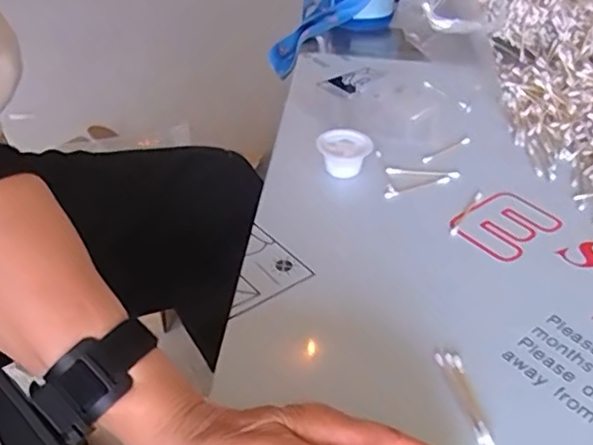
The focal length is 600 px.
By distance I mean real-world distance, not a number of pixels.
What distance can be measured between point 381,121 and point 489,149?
12.1cm

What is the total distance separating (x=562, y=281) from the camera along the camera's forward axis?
0.490 m

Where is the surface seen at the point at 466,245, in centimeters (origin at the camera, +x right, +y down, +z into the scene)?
(15.0, 2.1, 53.0)

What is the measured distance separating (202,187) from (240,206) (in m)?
0.041

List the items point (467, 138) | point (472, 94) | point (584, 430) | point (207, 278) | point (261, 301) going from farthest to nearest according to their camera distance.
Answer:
1. point (472, 94)
2. point (467, 138)
3. point (207, 278)
4. point (261, 301)
5. point (584, 430)

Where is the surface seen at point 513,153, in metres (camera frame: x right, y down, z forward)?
(0.232, -0.073, 0.647)

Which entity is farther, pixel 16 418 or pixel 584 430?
pixel 584 430

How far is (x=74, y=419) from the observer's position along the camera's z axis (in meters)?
0.313

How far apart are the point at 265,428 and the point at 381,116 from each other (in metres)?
0.478

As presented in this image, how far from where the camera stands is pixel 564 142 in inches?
25.58

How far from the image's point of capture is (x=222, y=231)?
570 millimetres

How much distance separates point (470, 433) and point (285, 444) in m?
0.153

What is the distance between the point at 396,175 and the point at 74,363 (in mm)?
387

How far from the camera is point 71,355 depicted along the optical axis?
302 millimetres

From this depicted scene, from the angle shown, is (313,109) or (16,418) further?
(313,109)

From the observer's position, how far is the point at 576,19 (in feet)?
2.492

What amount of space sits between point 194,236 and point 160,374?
10.09 inches

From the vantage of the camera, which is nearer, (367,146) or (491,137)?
(367,146)

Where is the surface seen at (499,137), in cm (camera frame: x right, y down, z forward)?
(22.4, -9.3, 66.9)

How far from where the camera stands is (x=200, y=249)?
0.560 metres

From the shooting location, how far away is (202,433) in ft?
0.947

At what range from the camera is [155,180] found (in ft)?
1.809

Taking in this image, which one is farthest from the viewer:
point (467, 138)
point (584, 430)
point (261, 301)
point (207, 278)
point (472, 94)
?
point (472, 94)
